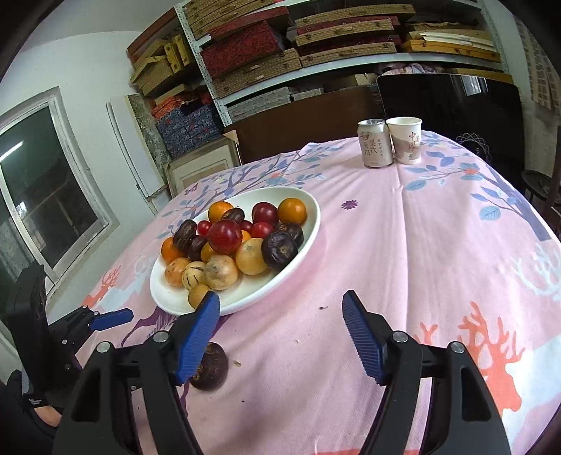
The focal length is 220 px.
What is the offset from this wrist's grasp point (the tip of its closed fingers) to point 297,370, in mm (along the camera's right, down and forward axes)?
(11, 67, 18)

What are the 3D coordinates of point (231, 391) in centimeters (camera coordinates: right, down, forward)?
(-4.3, 13.0, 14.6)

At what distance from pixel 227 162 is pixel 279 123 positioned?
1.303 ft

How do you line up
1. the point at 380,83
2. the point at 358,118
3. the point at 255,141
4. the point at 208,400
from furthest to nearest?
the point at 255,141 > the point at 358,118 > the point at 380,83 > the point at 208,400

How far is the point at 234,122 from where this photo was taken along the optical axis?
119.3 cm

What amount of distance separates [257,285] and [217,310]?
4.56 inches

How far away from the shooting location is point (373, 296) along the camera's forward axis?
17.5 centimetres

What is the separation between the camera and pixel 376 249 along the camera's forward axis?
220 mm

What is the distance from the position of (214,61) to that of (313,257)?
4.060 feet

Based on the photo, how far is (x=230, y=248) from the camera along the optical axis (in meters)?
0.228

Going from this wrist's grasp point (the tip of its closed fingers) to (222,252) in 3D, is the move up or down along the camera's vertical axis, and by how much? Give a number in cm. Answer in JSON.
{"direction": "up", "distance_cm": 2.2}

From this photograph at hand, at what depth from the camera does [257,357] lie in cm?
16.8

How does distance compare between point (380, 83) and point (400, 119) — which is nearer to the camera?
point (400, 119)

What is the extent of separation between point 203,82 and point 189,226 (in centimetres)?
187.8

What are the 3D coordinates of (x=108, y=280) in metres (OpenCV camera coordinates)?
(-0.402, 0.096, 0.374)

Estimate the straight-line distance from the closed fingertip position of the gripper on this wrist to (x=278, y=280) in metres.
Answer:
0.059

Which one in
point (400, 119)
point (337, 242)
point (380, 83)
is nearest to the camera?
point (337, 242)

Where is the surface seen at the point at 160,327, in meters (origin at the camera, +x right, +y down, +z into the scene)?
(-0.159, 0.116, 0.232)

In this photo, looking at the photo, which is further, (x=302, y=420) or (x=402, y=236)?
(x=402, y=236)

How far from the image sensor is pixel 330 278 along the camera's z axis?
213mm

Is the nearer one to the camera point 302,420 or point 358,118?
point 302,420

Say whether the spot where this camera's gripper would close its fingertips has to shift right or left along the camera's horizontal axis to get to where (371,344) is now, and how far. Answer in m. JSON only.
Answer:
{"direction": "right", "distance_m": 0.035}

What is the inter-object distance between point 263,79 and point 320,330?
1.242m

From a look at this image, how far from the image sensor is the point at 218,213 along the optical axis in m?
0.332

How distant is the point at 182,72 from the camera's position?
1.080 metres

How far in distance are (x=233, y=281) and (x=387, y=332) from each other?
18.2 centimetres

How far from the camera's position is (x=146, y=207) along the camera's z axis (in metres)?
1.329
